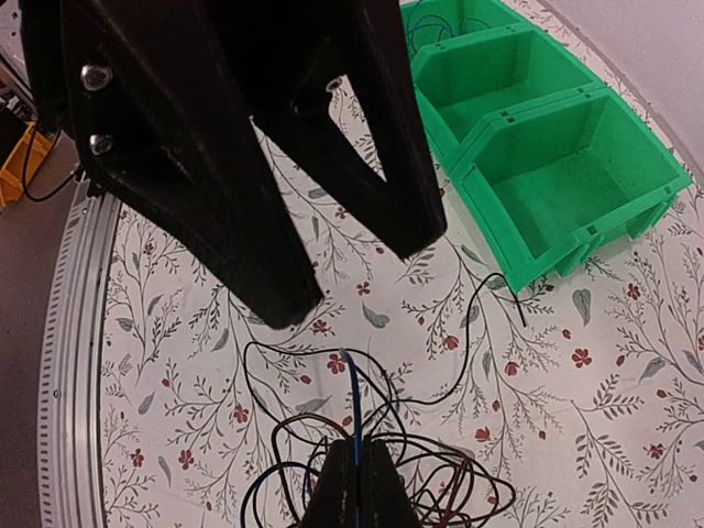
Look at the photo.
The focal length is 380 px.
Prompt: How much distance separates the camera from the spot at column 239, row 243 in millimeters? A rough figure will do. Tell me briefly.
Response: Maybe 61 mm.

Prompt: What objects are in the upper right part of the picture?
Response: They are open green plastic bins joined in a row.

Prompt: Compute the norm of the vector from the green bin @ column 550, row 187 to the spot at column 185, row 347. Measure in millimeters. A rough figure will do. Tell me briefly.
Response: Best guess: 386 mm.

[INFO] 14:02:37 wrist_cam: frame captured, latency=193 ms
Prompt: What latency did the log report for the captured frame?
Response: The log reported a latency of 193 ms.

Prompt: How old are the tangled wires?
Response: The photo can't tell me how old the wires are.

Prompt: Distance of the green bin @ column 550, row 187 from the lens in millimeters? A rough figure will do. Tell me briefly.
Response: 322 mm or so.

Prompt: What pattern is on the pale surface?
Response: It has thin branching sprigs with small red flowers and grey leaves.

